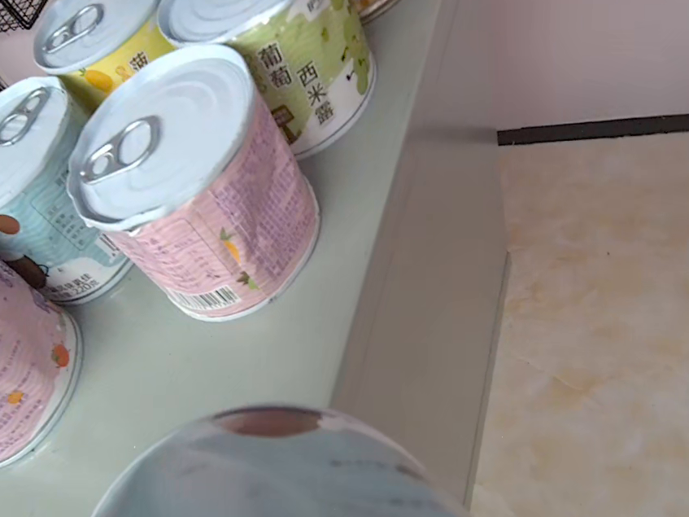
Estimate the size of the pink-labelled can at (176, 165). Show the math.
True size: about 9.5 cm
Edges: (131, 80), (254, 310)
Size in the image = sqrt((254 - 131)^2 + (310 - 80)^2) = 261 px
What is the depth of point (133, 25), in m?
0.229
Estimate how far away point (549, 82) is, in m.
0.604
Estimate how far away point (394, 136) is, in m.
0.224
